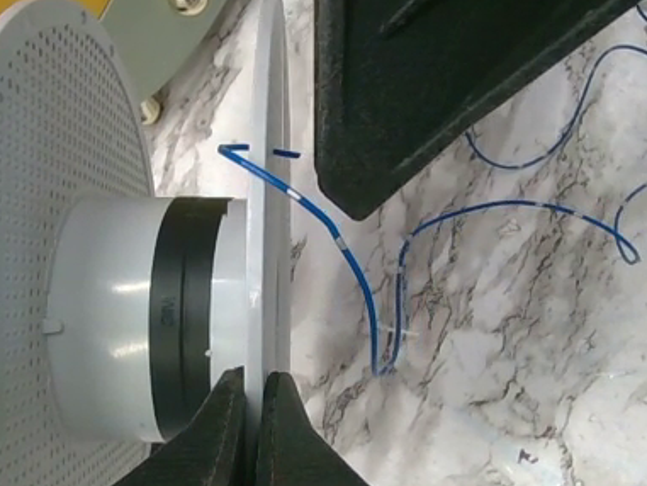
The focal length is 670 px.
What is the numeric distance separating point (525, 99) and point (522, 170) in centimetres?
3.7

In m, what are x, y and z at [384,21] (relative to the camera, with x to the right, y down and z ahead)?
(0.010, -0.037, 0.116)

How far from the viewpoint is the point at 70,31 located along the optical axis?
0.193 meters

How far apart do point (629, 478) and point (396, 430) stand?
0.115 m

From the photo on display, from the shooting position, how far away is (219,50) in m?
0.441

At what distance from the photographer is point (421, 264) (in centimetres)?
36.5

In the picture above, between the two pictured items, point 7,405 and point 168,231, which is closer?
point 7,405

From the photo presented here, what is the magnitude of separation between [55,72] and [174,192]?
263mm

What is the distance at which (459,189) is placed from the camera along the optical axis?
1.188 ft

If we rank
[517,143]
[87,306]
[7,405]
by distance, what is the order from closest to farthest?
[7,405], [87,306], [517,143]

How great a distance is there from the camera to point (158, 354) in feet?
0.586

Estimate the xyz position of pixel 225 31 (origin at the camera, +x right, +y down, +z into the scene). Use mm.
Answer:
(-64, -136, 440)

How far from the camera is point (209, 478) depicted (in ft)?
0.275

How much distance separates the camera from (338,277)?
385 mm

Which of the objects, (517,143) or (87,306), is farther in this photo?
(517,143)

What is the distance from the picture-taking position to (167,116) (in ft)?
1.487

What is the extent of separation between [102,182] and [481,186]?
210 mm

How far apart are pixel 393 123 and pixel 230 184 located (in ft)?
1.016

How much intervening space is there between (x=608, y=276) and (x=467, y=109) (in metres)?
0.235

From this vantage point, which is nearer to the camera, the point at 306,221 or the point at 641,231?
the point at 641,231

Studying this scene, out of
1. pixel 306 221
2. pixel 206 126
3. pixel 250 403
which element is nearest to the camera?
pixel 250 403

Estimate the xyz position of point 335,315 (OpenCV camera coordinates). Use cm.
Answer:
(0.7, 4.2, 38.3)

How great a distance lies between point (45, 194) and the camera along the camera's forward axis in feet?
0.568
